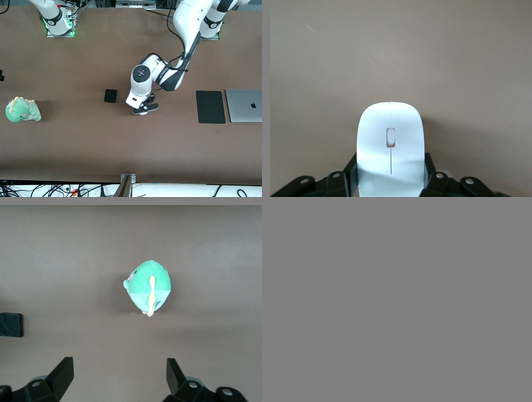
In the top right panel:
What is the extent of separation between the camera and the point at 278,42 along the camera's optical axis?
0.244 m

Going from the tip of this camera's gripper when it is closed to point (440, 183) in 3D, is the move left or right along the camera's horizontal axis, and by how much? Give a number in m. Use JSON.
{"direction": "right", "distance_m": 0.036}

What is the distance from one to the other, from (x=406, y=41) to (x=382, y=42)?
35 mm

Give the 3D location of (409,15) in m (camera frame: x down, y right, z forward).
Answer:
(-0.127, 0.011, 0.236)

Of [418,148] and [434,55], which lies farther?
[434,55]

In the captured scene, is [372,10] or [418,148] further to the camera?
[372,10]

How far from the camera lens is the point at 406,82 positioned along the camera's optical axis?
241mm

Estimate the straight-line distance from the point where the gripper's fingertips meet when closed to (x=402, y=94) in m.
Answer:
0.106

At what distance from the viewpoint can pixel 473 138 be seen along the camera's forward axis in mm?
244

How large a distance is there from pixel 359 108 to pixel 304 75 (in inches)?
3.93

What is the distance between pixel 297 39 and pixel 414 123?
9.06 inches

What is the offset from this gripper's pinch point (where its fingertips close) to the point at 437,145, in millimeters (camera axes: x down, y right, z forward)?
(8, 66, 82)

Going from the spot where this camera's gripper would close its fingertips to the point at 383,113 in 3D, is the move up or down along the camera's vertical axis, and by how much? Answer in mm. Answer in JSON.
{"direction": "up", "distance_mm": 51}

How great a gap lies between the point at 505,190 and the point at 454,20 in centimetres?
27.3

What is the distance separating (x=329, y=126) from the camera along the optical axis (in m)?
0.248

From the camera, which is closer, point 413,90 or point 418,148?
point 418,148

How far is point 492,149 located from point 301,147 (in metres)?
0.301

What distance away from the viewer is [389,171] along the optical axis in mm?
141

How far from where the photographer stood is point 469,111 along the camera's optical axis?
0.792 ft

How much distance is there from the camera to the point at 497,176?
0.246 meters

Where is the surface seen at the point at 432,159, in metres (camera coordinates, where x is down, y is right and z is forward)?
(0.091, 0.048, 0.247)

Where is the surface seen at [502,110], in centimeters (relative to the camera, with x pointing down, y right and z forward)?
(1.5, 15.2, 24.0)

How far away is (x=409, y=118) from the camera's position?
5.64 inches

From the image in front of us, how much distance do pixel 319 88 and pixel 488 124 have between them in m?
0.268

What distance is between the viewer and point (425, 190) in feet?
0.298
